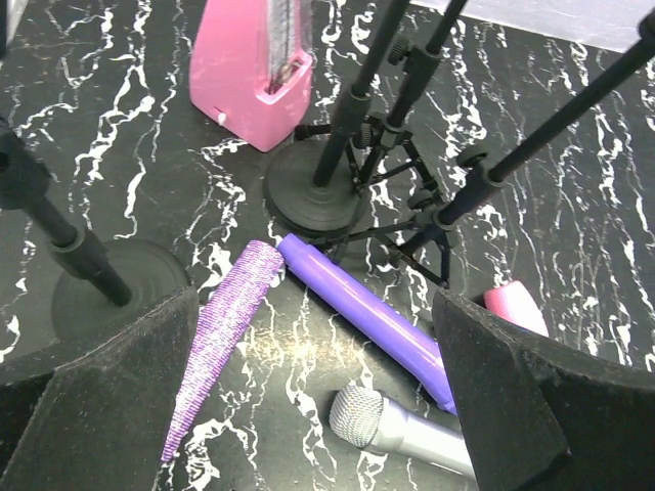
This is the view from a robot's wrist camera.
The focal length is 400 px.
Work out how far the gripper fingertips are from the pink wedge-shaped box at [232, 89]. Roughly 29.6 cm.
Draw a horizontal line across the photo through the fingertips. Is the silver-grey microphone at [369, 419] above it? No.
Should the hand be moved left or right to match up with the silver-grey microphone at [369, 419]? Right.
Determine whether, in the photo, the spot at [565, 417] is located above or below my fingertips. Below.
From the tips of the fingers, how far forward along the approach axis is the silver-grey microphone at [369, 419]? Roughly 1.5 cm.
